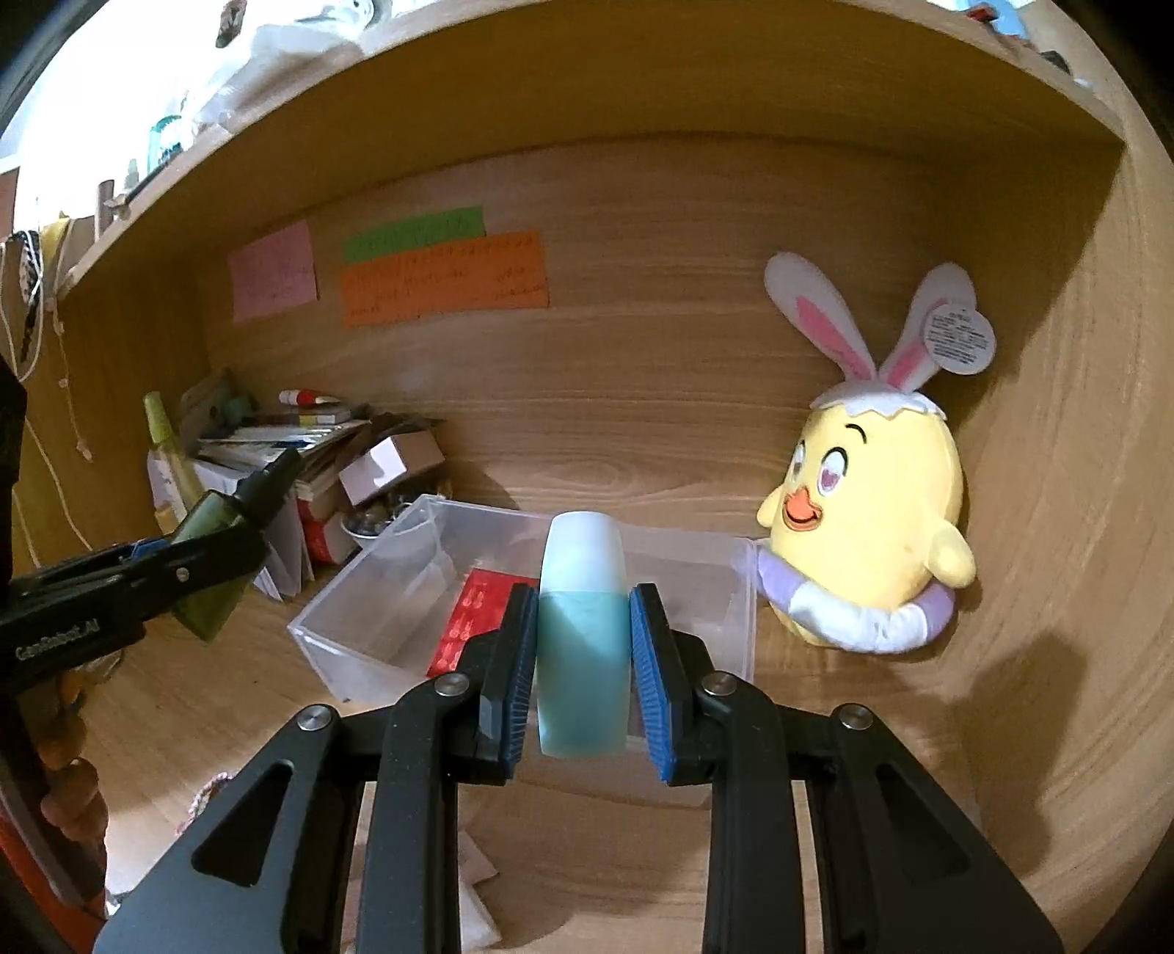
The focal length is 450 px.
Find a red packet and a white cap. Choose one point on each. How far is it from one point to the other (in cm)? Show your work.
Red packet: pixel (477, 618), depth ≈ 30.8 cm
White cap: pixel (583, 554), depth ≈ 12.5 cm
Difference in the image plane ≈ 10.4 cm
Depth difference = 30.8 - 12.5 = 18.3 cm
Distance = √(difference in the image plane² + depth difference²) = √(10.4² + 18.3²) = 21.0 cm
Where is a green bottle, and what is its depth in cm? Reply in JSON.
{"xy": [218, 607], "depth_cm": 13.1}
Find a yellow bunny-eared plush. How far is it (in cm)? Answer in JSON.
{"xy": [872, 514], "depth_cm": 21.8}
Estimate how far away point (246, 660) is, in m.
0.290
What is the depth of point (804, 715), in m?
0.071
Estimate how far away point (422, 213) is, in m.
0.319
